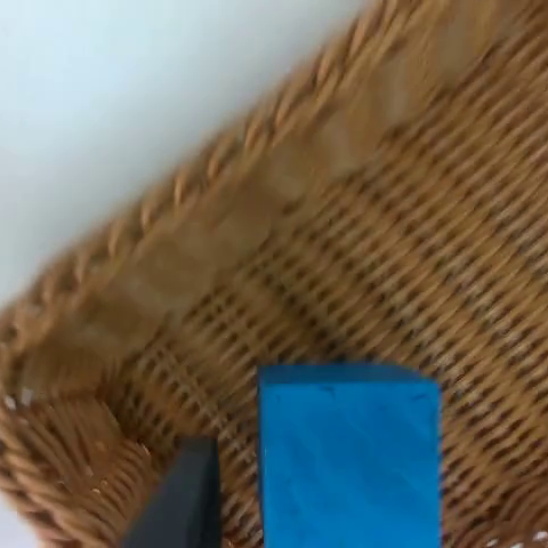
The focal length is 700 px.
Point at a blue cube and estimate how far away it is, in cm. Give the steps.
Pixel: (348, 430)
Edges: (259, 455), (438, 455)
Span in the image = 438 - 259 = 179 px
True span ≈ 4.9 cm
Depth = focal length * true span / span in the image = 700 * 4.9 / 179 = 19.2 cm
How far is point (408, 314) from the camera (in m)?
0.25
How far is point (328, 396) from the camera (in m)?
0.20
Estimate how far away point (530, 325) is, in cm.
25.2
